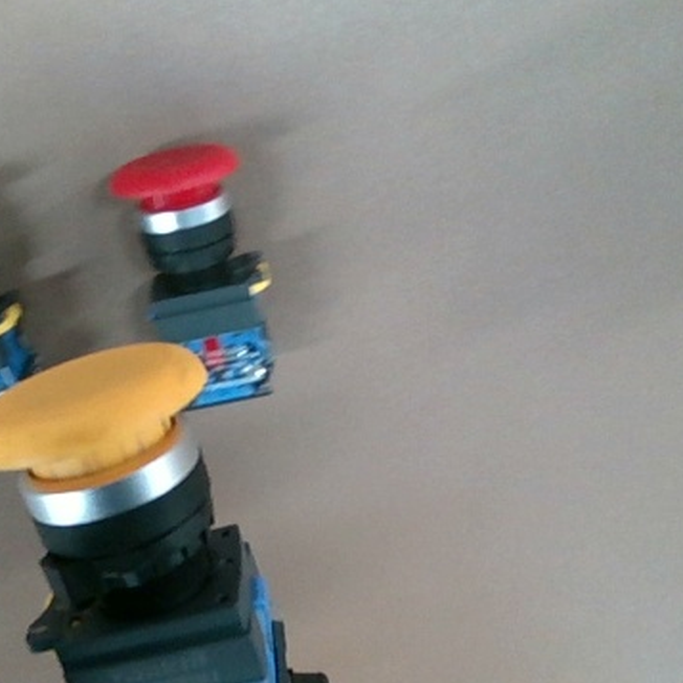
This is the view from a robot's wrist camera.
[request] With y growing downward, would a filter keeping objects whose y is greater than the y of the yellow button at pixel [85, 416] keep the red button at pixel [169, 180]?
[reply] no
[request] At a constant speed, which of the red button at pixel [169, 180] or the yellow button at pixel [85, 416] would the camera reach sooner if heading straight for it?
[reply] the yellow button
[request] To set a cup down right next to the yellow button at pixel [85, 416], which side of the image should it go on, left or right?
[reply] left
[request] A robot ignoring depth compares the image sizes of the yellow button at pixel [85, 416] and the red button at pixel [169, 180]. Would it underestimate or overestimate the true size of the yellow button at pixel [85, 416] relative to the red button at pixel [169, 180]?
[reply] overestimate
